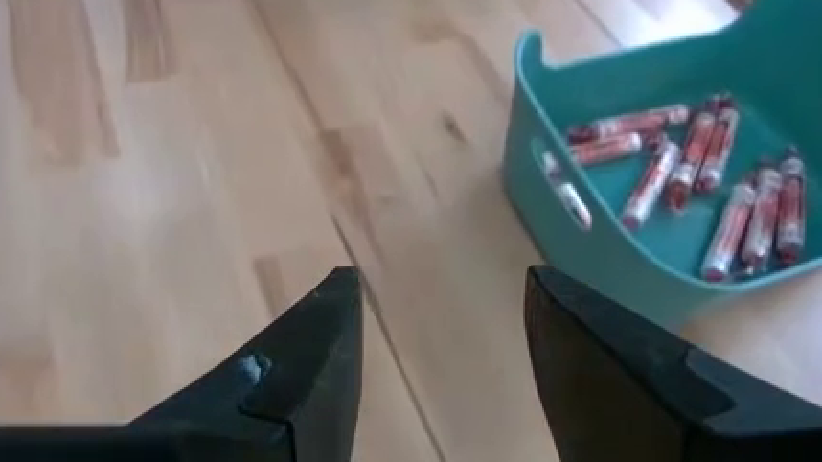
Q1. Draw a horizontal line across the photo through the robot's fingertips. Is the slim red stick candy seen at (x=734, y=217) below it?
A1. no

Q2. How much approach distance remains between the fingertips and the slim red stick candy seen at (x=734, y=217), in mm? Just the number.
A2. 200

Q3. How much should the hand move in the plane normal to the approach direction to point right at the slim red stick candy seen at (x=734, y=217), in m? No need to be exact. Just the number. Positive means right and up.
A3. [+0.16, -0.07]

